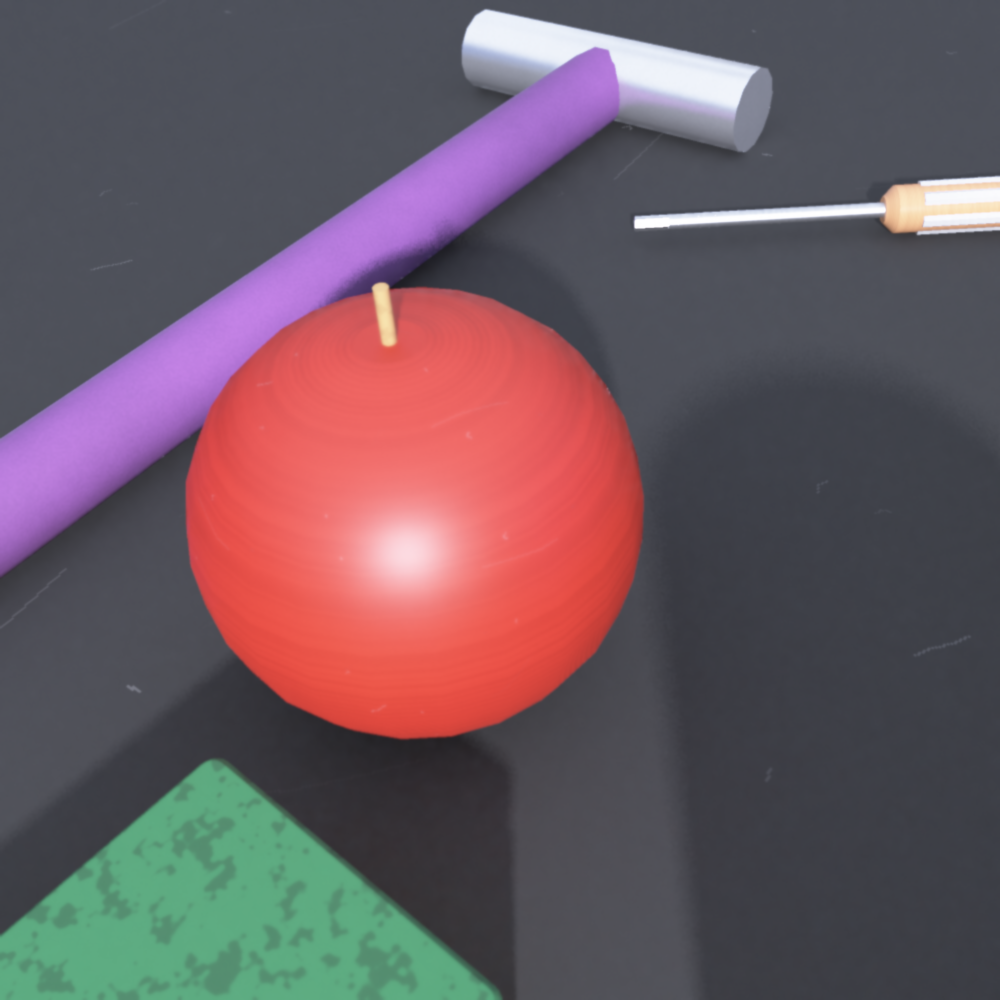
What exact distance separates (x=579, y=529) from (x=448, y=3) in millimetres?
385

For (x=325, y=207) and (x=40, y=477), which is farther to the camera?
(x=325, y=207)

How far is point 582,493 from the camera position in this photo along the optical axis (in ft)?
0.594

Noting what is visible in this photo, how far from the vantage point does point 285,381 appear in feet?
0.599

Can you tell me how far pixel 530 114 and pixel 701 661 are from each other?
0.663 ft

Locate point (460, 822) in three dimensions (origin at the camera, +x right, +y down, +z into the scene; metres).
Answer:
(-0.007, 0.058, 0.206)

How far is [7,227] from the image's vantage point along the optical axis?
377mm

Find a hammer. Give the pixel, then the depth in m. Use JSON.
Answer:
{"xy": [366, 251], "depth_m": 0.311}

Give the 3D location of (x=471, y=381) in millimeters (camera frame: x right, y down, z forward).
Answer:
(-4, -19, 178)

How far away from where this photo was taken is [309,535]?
17.2cm

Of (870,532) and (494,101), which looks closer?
(870,532)

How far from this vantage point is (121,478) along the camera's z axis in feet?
0.875

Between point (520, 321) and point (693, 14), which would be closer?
point (520, 321)

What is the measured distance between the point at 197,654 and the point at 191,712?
1.5 cm

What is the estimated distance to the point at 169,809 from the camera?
0.565 feet

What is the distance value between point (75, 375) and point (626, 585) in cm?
18.7

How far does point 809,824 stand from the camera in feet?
0.658

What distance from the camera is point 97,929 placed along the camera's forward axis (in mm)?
159
